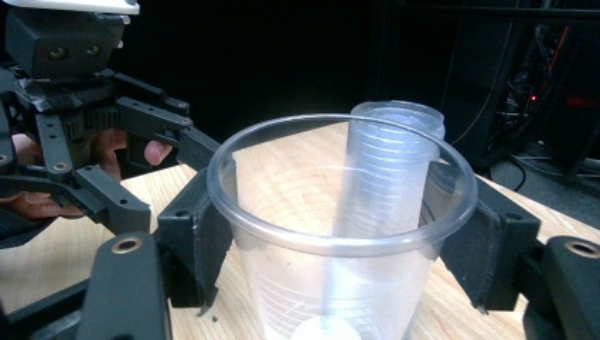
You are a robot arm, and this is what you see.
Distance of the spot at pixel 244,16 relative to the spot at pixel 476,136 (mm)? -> 1139 millimeters
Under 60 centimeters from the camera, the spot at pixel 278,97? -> No
